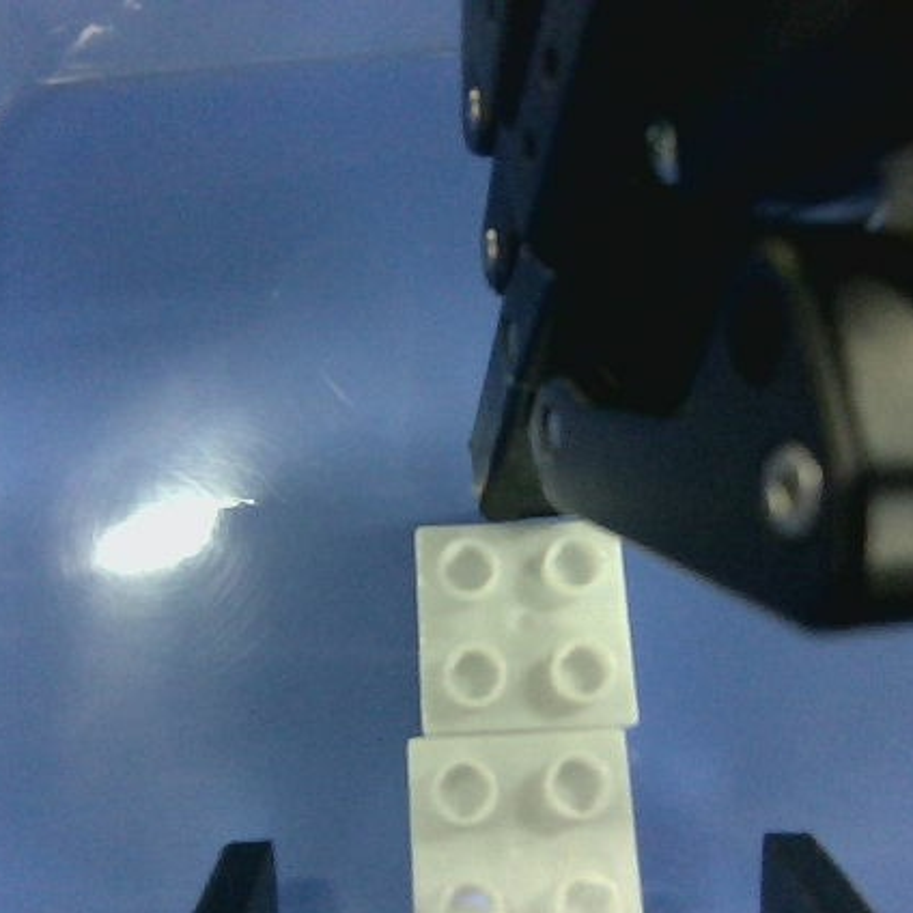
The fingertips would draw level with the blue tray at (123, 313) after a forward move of 43 millimetres.
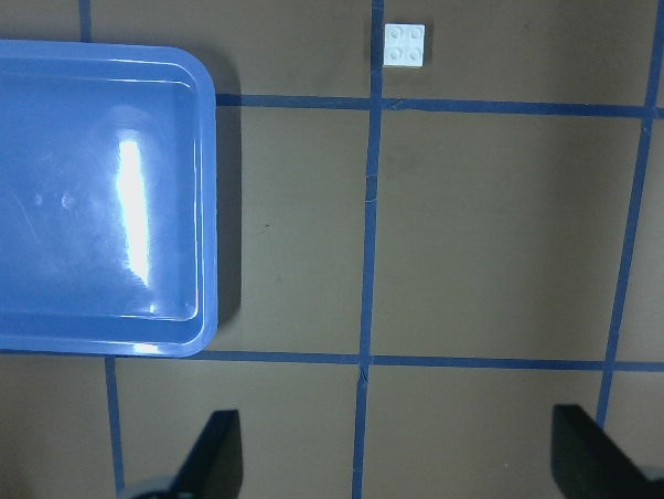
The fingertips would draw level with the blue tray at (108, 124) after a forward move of 297 millimetres.
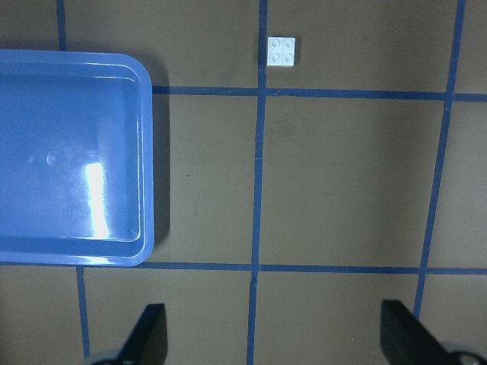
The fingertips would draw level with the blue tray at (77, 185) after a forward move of 311 millimetres.
